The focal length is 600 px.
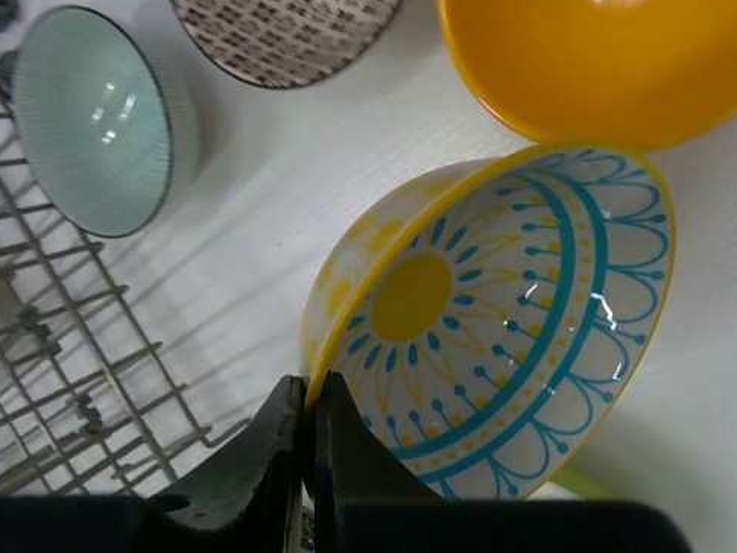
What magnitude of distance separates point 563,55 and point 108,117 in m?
0.235

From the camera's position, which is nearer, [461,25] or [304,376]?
[304,376]

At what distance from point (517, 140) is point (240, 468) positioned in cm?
20.7

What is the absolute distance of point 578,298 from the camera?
0.199 meters

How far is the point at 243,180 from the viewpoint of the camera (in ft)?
1.065

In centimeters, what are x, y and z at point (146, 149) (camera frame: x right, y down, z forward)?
(-12.1, -6.9, 32.4)

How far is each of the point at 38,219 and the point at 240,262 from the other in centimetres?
16.2

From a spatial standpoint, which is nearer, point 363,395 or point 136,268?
point 363,395

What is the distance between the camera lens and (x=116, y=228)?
1.009ft

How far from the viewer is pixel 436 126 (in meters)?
0.268

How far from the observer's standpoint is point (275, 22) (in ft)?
0.853

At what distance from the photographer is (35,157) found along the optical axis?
1.055 feet

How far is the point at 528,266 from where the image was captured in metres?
0.199

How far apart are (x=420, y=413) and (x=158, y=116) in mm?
213

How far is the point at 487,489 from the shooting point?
7.46 inches

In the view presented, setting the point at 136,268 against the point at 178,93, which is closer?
the point at 178,93

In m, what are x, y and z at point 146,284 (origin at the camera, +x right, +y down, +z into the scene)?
(-0.143, 0.005, 0.380)

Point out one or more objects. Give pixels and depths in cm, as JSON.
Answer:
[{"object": "blue-and-yellow patterned bowl", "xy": [500, 330], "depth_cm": 20.6}, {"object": "orange bowl", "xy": [591, 26], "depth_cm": 22.2}]
